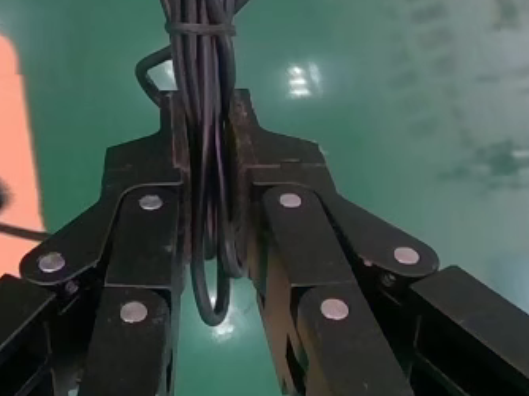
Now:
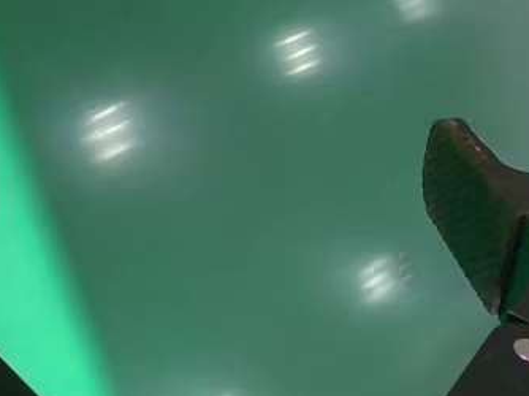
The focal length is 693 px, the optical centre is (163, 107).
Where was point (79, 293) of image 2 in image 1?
out of view
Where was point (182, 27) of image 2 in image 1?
out of view
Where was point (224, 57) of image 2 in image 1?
out of view
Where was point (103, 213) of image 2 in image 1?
out of view
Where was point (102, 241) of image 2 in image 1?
out of view
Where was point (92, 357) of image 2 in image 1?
out of view
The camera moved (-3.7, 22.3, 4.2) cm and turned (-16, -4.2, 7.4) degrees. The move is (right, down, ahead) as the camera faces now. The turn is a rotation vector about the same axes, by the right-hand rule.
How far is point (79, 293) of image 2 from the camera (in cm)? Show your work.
Same point in image 1: out of view, so can't triangulate
Depth ≈ 50.8 cm
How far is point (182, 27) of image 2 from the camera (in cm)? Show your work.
Same point in image 1: out of view, so can't triangulate
Depth ≈ 62.5 cm
